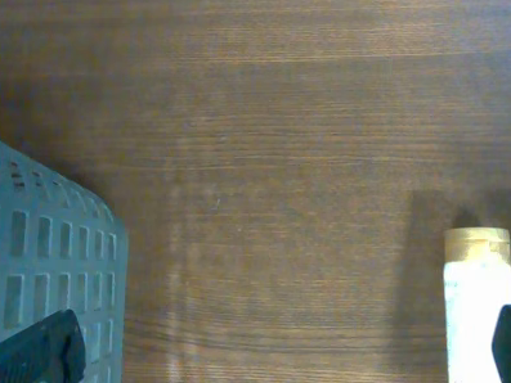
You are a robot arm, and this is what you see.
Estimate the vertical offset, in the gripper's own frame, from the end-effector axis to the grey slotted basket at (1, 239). down by 2.0 inches
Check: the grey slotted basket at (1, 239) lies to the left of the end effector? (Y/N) Y
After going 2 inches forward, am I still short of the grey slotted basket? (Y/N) Y
